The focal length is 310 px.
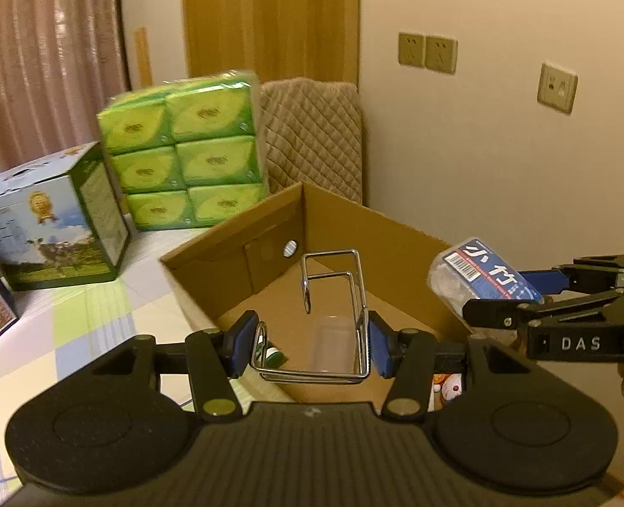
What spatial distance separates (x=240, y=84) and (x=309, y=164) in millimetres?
395

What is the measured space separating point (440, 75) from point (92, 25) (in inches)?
52.66

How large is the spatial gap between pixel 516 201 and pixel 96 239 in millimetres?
856

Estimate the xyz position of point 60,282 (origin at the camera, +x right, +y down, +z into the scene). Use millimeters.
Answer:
(-436, 56, 415)

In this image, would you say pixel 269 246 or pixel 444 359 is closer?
pixel 444 359

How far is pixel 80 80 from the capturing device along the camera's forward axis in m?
0.876

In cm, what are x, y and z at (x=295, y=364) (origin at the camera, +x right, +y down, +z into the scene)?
(-1.9, 12.8, 34.4)

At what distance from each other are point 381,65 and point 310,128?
0.951ft

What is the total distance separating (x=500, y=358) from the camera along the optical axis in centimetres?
7.9

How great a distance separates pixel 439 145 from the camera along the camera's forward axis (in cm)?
73.5

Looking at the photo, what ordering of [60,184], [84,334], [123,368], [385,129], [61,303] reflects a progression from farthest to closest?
[385,129] > [61,303] > [84,334] > [60,184] > [123,368]

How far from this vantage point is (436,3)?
522mm

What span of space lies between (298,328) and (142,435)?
1.123 ft

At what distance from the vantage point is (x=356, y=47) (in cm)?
74.9

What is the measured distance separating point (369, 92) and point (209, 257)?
28.80 inches

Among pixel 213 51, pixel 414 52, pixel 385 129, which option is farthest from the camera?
pixel 385 129

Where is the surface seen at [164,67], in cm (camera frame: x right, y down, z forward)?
(-37.1, -46.1, 62.3)

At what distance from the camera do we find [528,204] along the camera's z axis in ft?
1.998

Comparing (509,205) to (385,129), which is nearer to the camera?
(509,205)

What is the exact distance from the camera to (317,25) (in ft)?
2.085

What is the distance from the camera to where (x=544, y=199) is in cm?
56.7

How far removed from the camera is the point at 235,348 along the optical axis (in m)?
0.106

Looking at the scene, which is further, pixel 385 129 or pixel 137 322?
pixel 385 129
